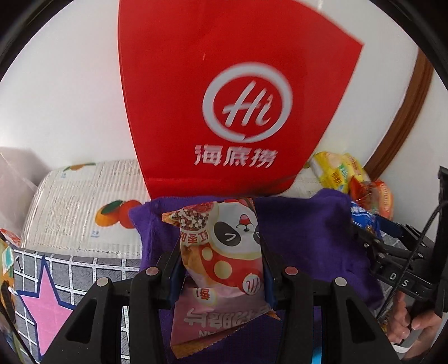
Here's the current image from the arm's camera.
the red paper bag near [224, 98] z-depth = 13.1 centimeters.
the point at [354, 137] z-depth = 35.6 centimeters.
the point at [170, 68] depth estimate = 10.2 centimeters.
distance from camera to the panda snack packet near [224, 252] = 8.3 centimeters.
nearest to cam (the point at [318, 167]|the point at [191, 90]) = The point at [191, 90].
farther object (the point at [95, 155] | the point at [263, 131]) = The point at [95, 155].
